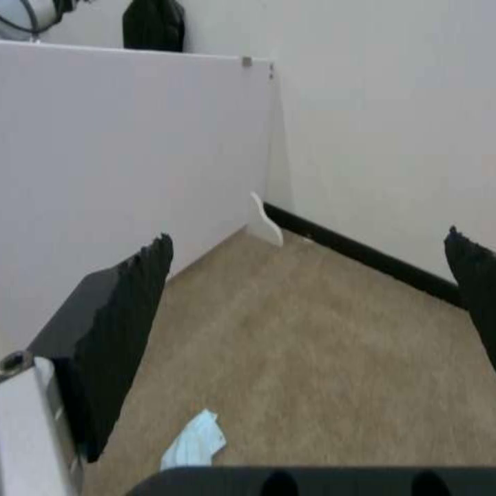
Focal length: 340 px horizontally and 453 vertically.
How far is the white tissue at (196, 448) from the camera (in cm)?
50.6
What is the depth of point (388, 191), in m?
1.006
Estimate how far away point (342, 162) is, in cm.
104.8
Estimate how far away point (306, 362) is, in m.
0.730
